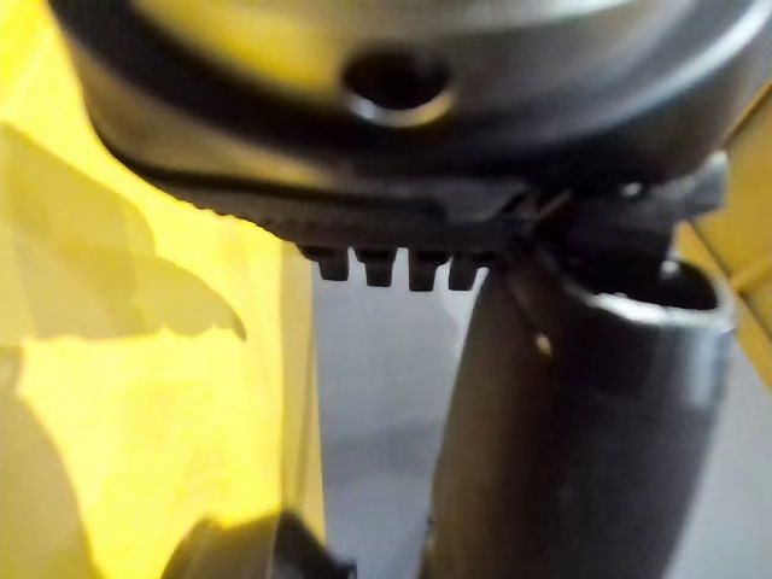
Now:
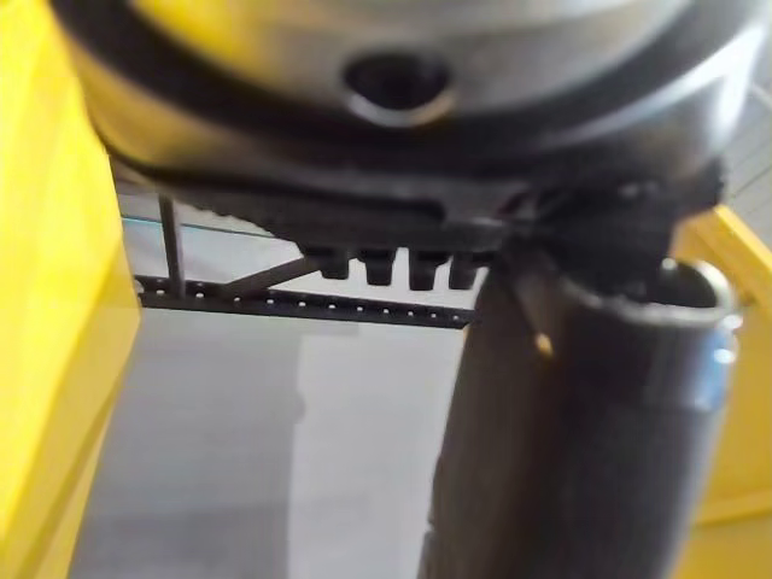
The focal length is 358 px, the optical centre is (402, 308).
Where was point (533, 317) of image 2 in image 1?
on the gripper
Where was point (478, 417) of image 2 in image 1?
on the gripper
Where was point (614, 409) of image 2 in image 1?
on the gripper
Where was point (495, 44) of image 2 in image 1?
moved
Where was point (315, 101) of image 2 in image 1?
moved
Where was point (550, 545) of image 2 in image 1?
on the gripper
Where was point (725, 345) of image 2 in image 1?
on the gripper
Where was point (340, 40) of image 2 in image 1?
moved
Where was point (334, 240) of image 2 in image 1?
on the gripper
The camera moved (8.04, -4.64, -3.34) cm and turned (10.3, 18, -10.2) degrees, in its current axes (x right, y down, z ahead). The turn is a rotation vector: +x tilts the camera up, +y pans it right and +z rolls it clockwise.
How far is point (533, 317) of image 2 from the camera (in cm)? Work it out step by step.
Same point in image 1: it moves with the camera, so can't triangulate
Depth by eye ≈ 5.3 cm
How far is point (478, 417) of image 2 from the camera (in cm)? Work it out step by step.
Same point in image 1: it moves with the camera, so can't triangulate
Depth by eye ≈ 6.2 cm
